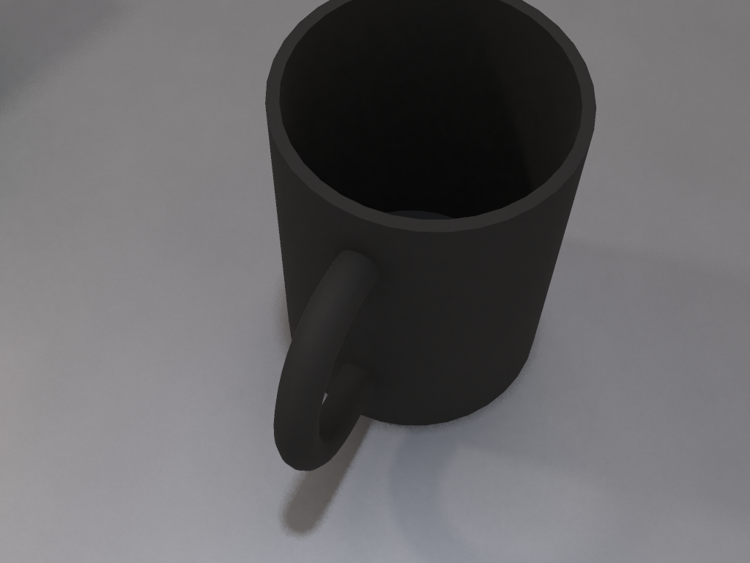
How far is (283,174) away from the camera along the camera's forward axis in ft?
0.786

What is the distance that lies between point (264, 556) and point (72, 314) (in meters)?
0.092

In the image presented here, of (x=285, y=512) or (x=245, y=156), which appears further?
(x=245, y=156)

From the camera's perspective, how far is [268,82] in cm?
24.4

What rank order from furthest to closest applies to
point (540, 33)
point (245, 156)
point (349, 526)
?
point (245, 156) → point (349, 526) → point (540, 33)

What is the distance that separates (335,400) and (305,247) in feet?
0.152

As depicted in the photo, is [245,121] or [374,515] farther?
[245,121]

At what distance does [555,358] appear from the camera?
0.318 meters

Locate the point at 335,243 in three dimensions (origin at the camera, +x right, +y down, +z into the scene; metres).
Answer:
(-0.009, -0.008, 0.240)

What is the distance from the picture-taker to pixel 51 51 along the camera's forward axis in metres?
0.374

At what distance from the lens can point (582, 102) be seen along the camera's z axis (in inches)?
9.54

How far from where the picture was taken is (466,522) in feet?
0.960

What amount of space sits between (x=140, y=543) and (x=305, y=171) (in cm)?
11.6

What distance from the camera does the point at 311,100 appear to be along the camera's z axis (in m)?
0.273

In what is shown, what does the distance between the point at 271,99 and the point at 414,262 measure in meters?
0.047

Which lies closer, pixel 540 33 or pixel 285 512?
pixel 540 33

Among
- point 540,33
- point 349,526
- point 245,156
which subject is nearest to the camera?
point 540,33

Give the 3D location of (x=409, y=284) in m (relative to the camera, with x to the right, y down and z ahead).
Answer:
(0.008, 0.001, 0.243)

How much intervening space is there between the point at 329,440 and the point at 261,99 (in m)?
0.140

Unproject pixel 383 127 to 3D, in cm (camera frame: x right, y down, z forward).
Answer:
(0.2, -4.2, 30.2)

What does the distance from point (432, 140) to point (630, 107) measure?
90 millimetres

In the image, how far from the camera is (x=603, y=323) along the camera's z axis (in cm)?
32.4

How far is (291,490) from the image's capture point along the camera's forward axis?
29.7 cm
